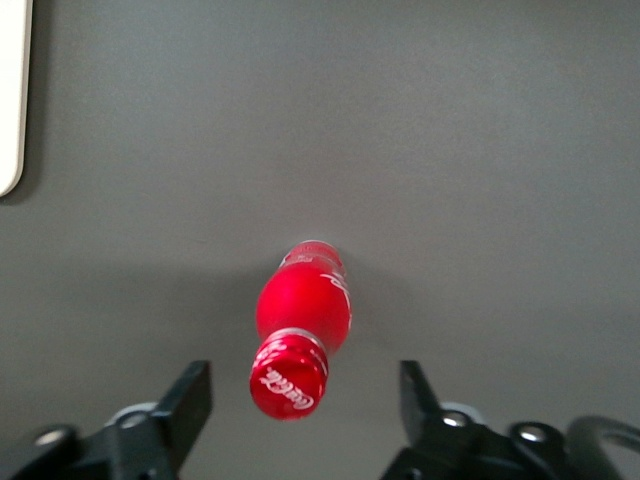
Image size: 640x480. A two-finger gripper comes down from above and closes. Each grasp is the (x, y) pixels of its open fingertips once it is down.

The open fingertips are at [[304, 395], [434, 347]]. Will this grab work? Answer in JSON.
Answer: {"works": false, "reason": "finger_hits_object"}

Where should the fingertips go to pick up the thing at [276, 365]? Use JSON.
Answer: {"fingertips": [[238, 324], [356, 346]]}

